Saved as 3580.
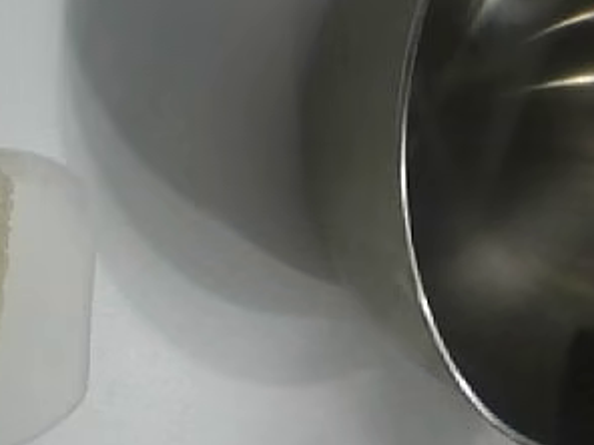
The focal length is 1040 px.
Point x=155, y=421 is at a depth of 0.378 meters.
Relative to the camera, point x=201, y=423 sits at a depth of 0.392 meters.
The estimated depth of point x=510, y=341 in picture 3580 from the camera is 0.378 meters.
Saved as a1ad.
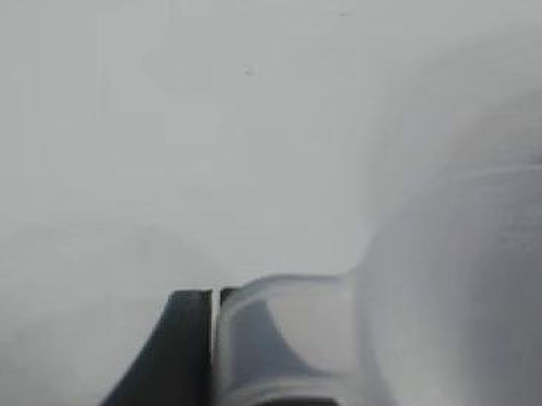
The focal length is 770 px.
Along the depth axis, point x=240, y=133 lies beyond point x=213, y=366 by 0.137 meters.
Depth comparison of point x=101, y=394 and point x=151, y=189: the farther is point x=151, y=189.
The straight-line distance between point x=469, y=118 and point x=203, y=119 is 0.090 meters.
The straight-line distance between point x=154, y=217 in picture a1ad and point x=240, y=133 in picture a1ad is 0.044 meters.
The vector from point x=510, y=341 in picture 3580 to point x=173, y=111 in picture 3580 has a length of 0.145 meters.
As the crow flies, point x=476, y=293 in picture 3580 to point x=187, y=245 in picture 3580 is 0.108 meters.
